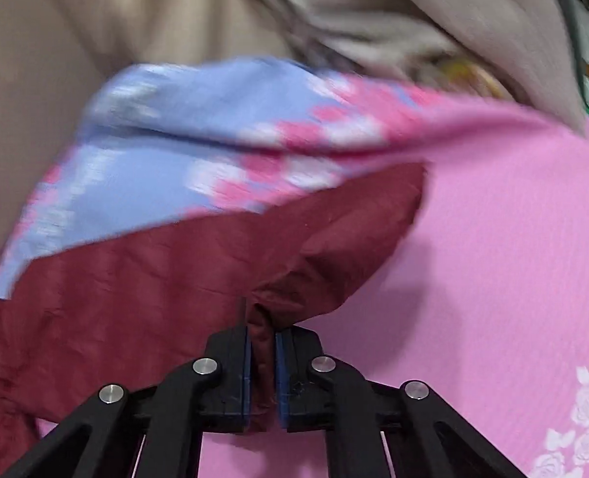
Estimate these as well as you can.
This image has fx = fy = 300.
The spot at (183,131) or the spot at (482,350), farther from camera? Reply in plain English. Between the spot at (482,350) and the spot at (183,131), the one that lies farther from the camera is the spot at (183,131).
Estimate the camera's range to the spot at (134,207). (Unit: metres) Reply in plain English. Relative to the camera, the spot at (134,207) sits at a depth of 0.230 meters.
Relative to the camera, is the spot at (230,348) farther off than the spot at (191,147)? Return a boolean. False
Which is nearer in depth, the spot at (286,25) or the spot at (208,447)? Reply in plain English. Measured from the camera, the closer of the spot at (286,25) and the spot at (208,447) is the spot at (208,447).
In the actual world, the spot at (482,350) is how far from the spot at (134,207), in metres? Reply in plain English. The straight-line distance between the spot at (482,350) and the spot at (134,207) is 0.266 meters.
